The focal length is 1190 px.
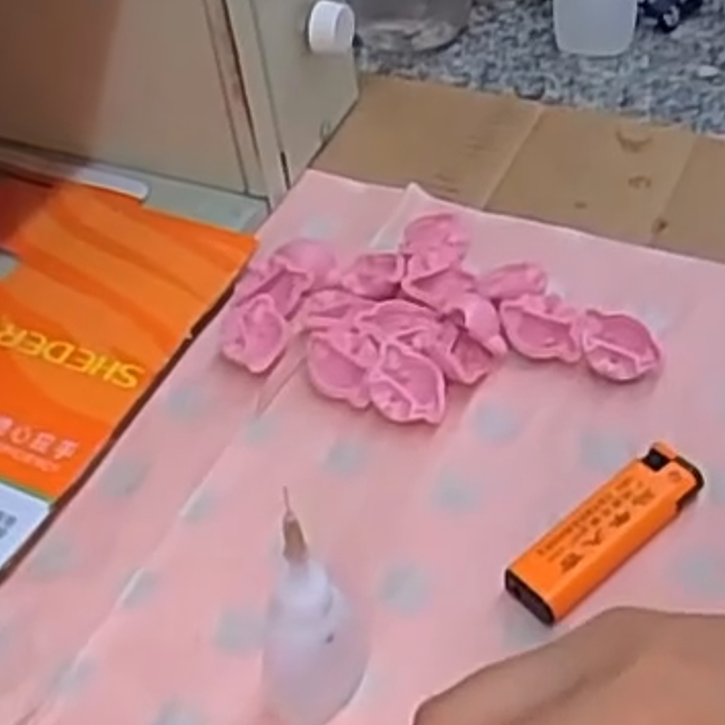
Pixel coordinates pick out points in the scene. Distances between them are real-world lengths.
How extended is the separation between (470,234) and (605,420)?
11.5cm

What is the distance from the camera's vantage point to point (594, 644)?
0.269m

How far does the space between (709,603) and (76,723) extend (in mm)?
212

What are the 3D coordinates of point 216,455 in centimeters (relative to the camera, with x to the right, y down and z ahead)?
(-5.8, 3.6, 47.5)

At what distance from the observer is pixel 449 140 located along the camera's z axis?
60.3 centimetres

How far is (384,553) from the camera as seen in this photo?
0.432m

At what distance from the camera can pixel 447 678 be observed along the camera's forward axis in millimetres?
407

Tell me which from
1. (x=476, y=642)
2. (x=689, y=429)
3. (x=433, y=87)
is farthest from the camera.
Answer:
(x=433, y=87)

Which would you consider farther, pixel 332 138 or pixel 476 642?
pixel 332 138

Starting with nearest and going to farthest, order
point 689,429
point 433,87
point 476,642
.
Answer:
point 476,642
point 689,429
point 433,87

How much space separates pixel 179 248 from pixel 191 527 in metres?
0.145

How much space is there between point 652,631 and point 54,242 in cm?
36.7

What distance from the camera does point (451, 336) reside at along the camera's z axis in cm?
47.9

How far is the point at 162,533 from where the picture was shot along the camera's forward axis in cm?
44.6

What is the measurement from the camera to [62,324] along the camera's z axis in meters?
0.509

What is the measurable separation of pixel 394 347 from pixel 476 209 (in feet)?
0.362

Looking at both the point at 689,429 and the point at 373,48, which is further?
the point at 373,48

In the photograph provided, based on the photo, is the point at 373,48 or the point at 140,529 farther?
the point at 373,48

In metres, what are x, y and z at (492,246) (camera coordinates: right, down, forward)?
(0.058, -0.052, 0.528)

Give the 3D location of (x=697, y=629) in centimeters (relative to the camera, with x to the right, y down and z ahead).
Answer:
(7.3, 5.8, 26.7)

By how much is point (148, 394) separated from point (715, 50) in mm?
369

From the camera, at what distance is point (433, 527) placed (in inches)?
17.30

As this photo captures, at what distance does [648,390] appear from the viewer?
0.468m
